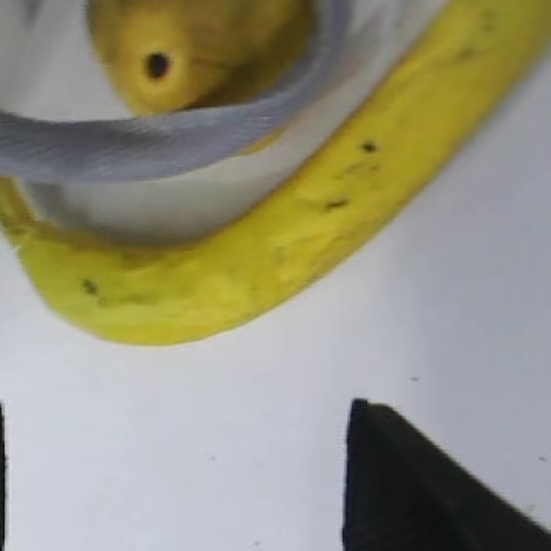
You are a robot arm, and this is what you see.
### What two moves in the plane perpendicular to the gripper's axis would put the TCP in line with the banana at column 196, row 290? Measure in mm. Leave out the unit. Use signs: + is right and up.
[12, -34]

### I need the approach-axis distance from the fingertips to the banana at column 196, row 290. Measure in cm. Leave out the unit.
14.2

